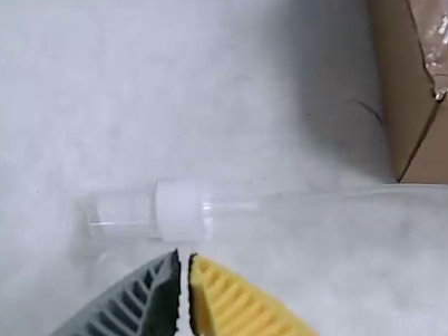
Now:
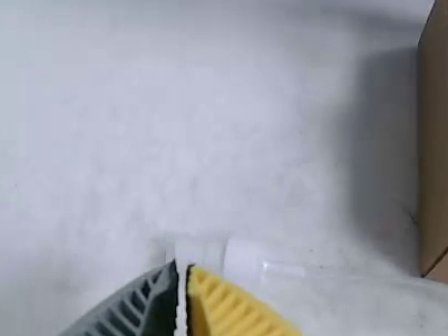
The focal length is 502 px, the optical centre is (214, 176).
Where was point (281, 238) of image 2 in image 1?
[228, 171]
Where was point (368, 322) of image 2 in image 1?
[343, 245]
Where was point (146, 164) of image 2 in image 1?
[58, 119]
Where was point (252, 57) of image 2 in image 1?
out of view
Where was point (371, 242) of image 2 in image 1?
[333, 154]
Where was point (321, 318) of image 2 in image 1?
[288, 253]
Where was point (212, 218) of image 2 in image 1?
[144, 165]
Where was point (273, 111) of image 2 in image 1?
[197, 28]
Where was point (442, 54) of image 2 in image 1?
out of view
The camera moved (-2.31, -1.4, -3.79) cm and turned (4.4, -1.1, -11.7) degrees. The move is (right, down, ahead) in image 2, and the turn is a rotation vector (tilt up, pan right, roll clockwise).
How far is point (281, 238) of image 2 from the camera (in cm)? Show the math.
Match in image 1: (228, 171)
Lens distortion: small
Without the rotation = (228, 171) rotated by (-4.4, 1.1, 11.7) degrees = (234, 213)
Shift in x = 234 - 281 = -47 px
Pixels from centre = 234 - 214 = 20 px
Depth = (focal length · move right - pixels from centre · move ahead) / shift = (502 · (-2.31) - 20 · (-3.79)) / (-47) = (-1159.62 - (-75.8)) / (-47) = -1083.82 / (-47) = 23.1 cm
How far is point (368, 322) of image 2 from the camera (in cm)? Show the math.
Match in image 1: (343, 245)
Lens distortion: small
Without the rotation = (343, 245) rotated by (-4.4, 1.1, 11.7) degrees = (334, 311)
Shift in x = 334 - 368 = -34 px
Pixels from centre = 334 - 214 = 120 px
Depth = (focal length · move right - pixels from centre · move ahead) / shift = (502 · (-2.31) - 120 · (-3.79)) / (-34) = (-1159.62 - (-454.8)) / (-34) = -704.82 / (-34) = 20.7 cm
